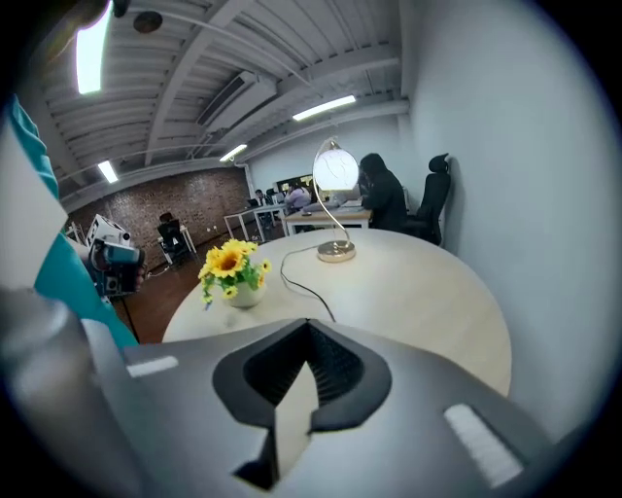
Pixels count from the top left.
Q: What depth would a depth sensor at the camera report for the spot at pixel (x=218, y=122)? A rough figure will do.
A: The depth is 2.6 metres.
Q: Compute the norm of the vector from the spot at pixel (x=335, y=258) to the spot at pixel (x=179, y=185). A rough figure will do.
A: Best guess: 5.1 metres.
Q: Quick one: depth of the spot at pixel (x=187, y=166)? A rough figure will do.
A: Somewhere near 3.3 metres.
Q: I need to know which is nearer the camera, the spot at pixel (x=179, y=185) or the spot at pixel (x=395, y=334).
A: That would be the spot at pixel (x=395, y=334).
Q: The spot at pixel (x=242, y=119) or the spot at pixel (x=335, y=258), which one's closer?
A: Going with the spot at pixel (x=335, y=258).
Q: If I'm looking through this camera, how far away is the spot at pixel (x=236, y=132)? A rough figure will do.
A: Estimated at 3.5 metres.
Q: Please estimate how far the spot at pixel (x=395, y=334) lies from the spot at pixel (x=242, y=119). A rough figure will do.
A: roughly 4.8 metres
